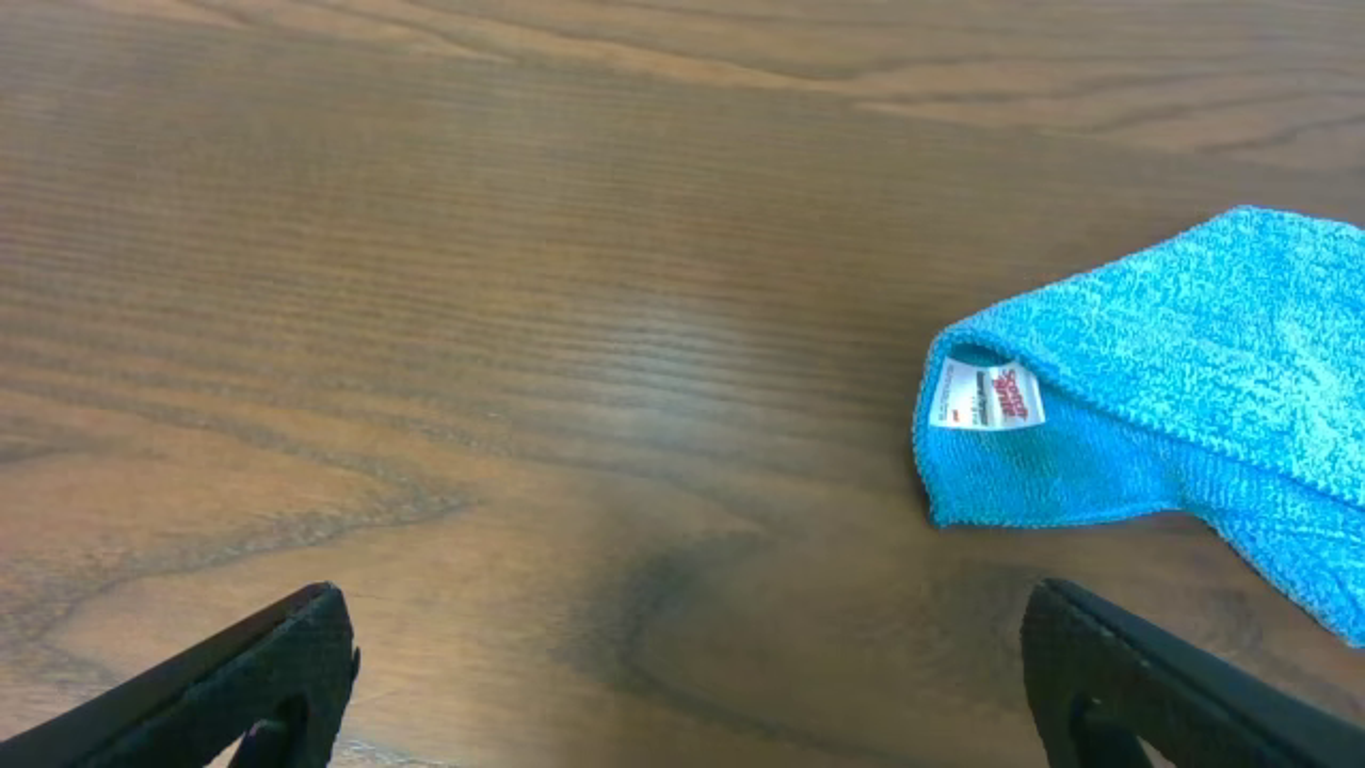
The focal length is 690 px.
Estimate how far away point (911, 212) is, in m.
0.251
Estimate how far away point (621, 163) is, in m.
0.253
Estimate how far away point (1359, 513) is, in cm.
16.8
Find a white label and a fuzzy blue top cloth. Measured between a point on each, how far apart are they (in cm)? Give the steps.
White label: at (988, 397), depth ≈ 20.1 cm
Fuzzy blue top cloth: at (1191, 348), depth ≈ 19.8 cm
Gap in the image plane ≈ 6.0 cm
Depth gap = 20.1 − 19.8 = 0.3 cm
Total distance = √(gap in the image plane² + depth gap²) = √(6.0² + 0.3²) = 6.0 cm
